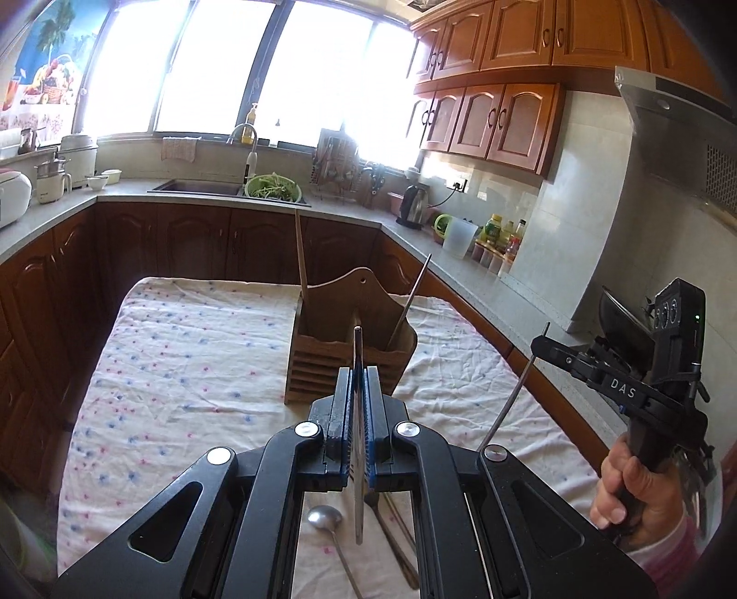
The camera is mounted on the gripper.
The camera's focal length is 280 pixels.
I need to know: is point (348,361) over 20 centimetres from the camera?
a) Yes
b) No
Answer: a
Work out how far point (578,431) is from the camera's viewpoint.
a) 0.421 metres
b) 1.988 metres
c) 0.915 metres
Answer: a
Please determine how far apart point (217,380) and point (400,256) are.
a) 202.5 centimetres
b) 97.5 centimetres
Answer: b
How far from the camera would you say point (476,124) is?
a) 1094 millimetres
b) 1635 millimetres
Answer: a
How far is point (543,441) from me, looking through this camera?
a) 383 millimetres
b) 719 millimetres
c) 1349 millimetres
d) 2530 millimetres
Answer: a
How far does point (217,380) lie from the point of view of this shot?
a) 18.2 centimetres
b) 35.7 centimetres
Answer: b
